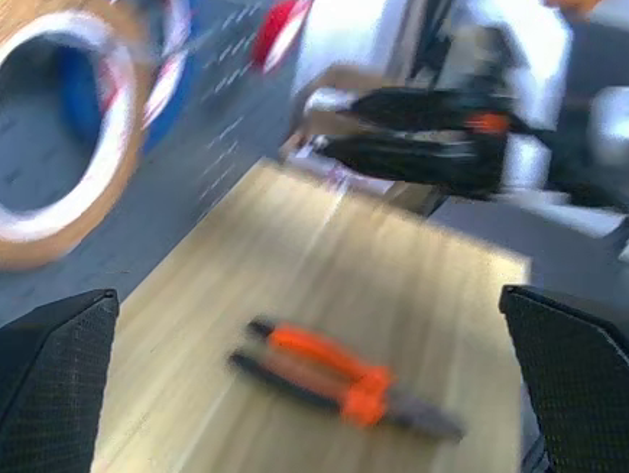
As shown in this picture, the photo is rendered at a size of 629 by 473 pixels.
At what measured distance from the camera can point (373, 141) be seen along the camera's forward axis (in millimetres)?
327

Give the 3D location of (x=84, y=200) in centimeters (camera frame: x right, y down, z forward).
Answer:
(-9.6, -1.5, 23.1)

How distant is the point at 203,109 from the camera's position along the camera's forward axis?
1.315 ft

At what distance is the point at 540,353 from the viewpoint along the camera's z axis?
0.096 meters

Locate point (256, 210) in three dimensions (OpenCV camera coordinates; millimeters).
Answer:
(-53, -23, 514)

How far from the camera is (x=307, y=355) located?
0.389m

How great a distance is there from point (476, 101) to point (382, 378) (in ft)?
0.612

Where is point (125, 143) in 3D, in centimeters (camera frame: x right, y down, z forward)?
(-8.3, -4.1, 24.6)

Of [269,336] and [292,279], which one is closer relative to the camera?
[269,336]

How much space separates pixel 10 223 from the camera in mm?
197

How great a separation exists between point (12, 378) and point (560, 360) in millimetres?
78

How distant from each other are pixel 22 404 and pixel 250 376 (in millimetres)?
315

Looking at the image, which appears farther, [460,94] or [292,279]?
[292,279]

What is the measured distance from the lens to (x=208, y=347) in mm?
379

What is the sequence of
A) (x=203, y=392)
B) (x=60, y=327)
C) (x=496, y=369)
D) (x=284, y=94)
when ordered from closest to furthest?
1. (x=60, y=327)
2. (x=203, y=392)
3. (x=496, y=369)
4. (x=284, y=94)

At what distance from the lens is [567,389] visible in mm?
87

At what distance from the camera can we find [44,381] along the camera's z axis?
0.228 feet

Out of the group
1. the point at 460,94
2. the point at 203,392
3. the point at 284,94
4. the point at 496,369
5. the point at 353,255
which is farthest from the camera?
the point at 284,94

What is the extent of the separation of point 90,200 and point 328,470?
0.210m

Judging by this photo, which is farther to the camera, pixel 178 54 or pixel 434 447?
pixel 434 447

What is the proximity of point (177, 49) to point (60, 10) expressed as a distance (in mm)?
132

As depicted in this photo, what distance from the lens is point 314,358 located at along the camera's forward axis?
38.9 centimetres

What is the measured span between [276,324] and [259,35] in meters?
0.220
